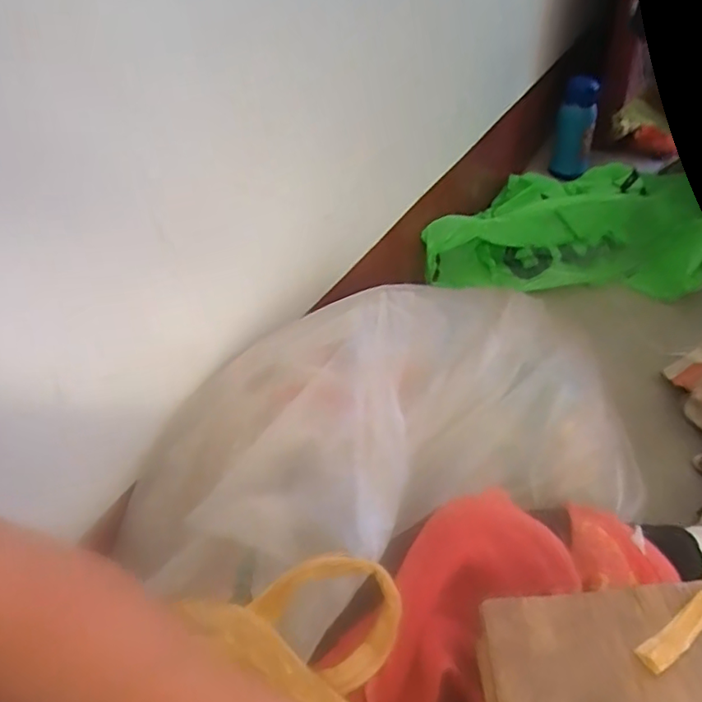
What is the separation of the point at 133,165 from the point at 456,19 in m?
0.650

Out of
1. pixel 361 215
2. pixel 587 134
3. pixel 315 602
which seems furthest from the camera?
pixel 587 134

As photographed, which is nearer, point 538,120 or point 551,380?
point 551,380

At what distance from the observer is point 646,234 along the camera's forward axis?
41.91 inches

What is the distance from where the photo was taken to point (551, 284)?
1.042m

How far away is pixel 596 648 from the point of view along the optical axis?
335 millimetres

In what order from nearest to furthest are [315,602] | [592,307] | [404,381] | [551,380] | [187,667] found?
[187,667] < [315,602] < [404,381] < [551,380] < [592,307]

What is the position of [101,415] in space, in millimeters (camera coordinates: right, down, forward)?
(-216, 56, 514)

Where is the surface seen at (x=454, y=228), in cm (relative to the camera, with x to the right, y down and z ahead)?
(17.2, -20.5, 98.7)

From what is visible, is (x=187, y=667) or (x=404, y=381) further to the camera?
(x=404, y=381)

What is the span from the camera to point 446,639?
1.188ft

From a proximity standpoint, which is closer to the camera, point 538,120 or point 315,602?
point 315,602

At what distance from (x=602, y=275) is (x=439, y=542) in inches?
32.13

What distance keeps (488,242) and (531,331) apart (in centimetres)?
47.9

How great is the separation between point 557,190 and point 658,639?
2.800ft

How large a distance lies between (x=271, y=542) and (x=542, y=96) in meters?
1.250

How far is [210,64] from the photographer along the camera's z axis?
31.6 centimetres

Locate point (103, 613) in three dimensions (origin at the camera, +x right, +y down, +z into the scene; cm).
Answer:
(-9.9, 10.5, 23.7)

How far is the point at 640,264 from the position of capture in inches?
41.64

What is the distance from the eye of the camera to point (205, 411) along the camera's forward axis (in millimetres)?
557

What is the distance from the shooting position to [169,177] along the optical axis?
43.7 centimetres

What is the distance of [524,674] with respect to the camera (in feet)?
1.073

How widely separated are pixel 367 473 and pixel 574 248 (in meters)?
0.784
